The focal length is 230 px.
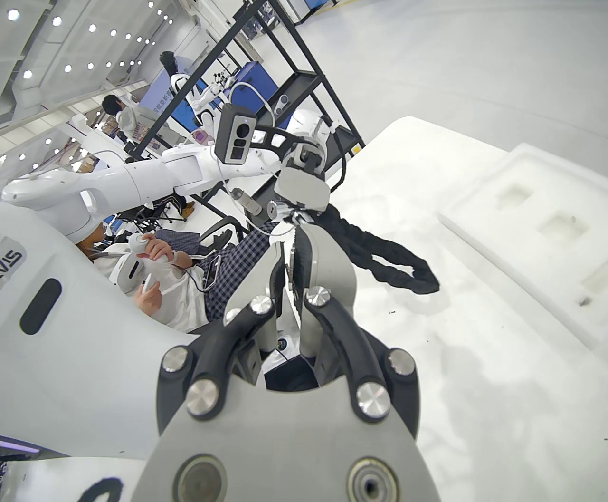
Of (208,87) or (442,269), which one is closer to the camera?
(442,269)

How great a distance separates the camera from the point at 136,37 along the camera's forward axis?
4.857m

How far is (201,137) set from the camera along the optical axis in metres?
1.137

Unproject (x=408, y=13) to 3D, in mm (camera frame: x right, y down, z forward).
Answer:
(1240, -2487, 2279)

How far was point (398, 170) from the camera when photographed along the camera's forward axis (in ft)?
1.987

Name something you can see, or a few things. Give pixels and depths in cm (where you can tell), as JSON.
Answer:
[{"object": "white table", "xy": [451, 404], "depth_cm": 32.4}, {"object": "lock", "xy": [394, 266]}, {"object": "foam tray", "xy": [479, 190], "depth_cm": 41.7}]

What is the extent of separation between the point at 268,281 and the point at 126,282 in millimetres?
829

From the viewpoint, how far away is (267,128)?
1.062 ft

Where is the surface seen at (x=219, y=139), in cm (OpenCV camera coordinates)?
(-9.9, -12.8, 28.6)

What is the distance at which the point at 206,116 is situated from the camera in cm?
269.9

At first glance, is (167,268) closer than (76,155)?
Yes

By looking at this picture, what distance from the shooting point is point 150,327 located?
15.35 inches

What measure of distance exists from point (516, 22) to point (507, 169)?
1958mm

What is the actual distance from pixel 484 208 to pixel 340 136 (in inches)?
37.56

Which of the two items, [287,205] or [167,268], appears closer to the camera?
[287,205]

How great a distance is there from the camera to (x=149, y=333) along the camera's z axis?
377 millimetres

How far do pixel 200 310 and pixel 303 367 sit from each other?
43.8 cm

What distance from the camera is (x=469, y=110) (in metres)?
1.235
